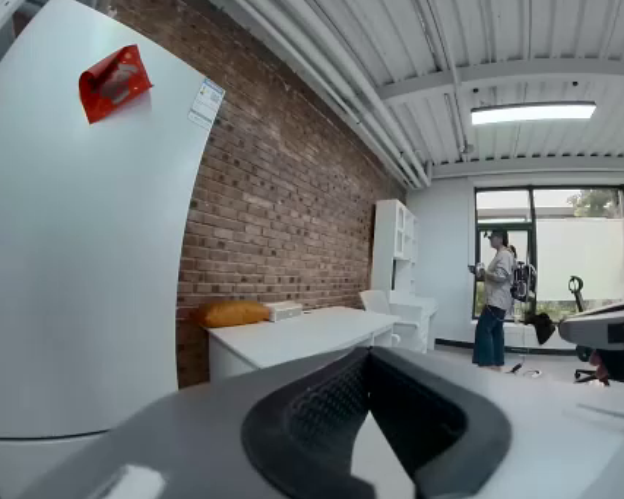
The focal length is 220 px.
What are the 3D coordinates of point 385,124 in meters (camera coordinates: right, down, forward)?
(0.709, -1.319, 2.026)

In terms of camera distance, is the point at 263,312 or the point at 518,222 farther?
the point at 518,222

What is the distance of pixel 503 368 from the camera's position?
1738 mm

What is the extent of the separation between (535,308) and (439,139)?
2.94 meters

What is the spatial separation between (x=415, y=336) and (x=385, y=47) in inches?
105.80

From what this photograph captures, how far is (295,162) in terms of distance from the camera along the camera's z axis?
1576 millimetres

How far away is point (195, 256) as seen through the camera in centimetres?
109.9

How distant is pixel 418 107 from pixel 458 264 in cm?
229.7

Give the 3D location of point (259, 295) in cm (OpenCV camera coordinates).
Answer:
(-32.8, 28.2, 138.9)

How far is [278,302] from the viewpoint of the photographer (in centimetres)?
149.1

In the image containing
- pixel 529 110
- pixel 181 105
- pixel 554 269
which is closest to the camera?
pixel 181 105

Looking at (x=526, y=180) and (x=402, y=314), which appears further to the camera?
(x=526, y=180)

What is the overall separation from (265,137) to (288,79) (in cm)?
57.0

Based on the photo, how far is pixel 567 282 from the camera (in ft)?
6.15

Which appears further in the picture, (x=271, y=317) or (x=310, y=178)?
(x=310, y=178)

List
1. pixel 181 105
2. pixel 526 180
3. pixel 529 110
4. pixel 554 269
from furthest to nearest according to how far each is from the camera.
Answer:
pixel 526 180
pixel 554 269
pixel 529 110
pixel 181 105

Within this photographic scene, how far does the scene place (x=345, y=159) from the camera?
204.4 cm

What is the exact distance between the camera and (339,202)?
2004 millimetres

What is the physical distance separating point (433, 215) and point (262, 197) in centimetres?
287.9

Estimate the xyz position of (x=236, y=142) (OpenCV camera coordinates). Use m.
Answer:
(-0.455, -0.604, 1.216)

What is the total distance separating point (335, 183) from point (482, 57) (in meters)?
1.78

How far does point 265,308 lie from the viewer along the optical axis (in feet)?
3.97

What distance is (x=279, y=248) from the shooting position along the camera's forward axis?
150.6cm
